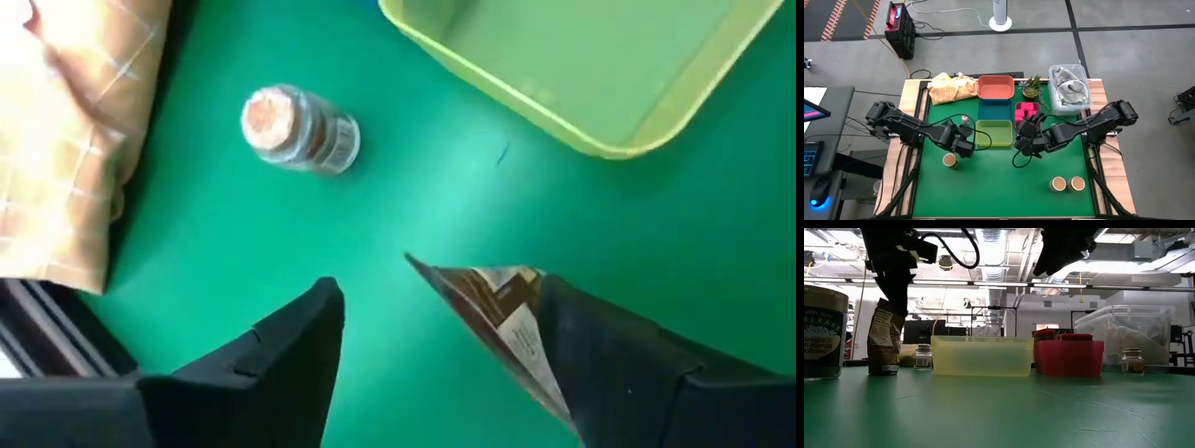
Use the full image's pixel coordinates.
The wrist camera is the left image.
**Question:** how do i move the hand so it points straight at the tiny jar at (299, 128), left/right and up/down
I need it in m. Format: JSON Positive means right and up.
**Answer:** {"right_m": -0.063, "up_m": 0.033}

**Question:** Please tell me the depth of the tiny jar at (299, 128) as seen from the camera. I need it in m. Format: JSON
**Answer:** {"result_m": 0.204}

